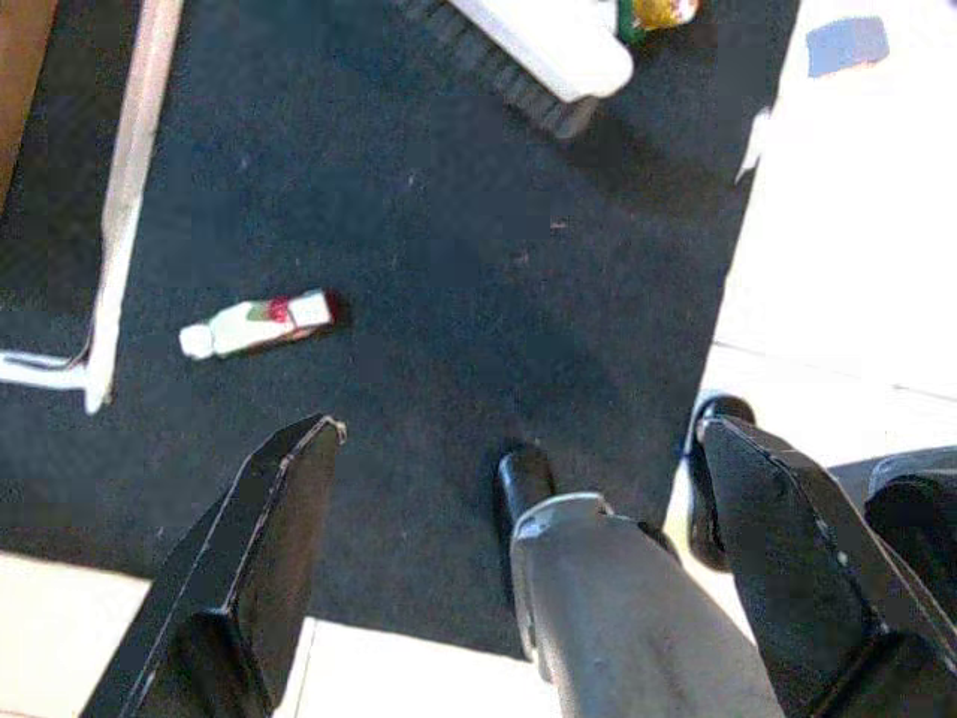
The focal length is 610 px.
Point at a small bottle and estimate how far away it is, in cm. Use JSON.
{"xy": [253, 322], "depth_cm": 61.7}
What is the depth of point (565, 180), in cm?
65.0
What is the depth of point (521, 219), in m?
0.649
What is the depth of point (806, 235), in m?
0.681
